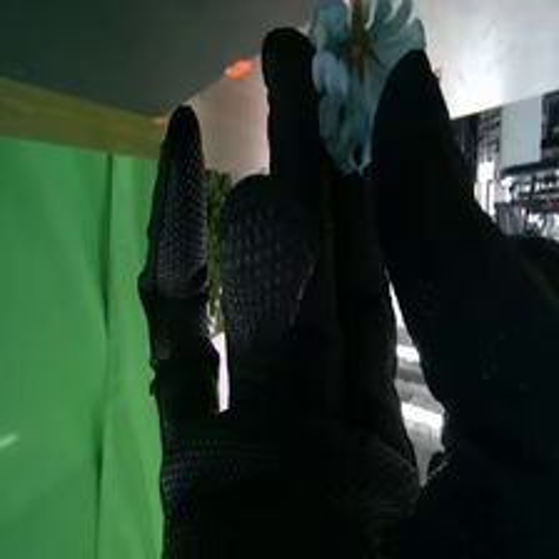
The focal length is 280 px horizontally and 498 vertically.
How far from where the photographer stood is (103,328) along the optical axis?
908 millimetres

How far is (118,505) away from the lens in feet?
3.145

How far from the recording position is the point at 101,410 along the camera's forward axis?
917 mm

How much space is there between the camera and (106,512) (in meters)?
0.936
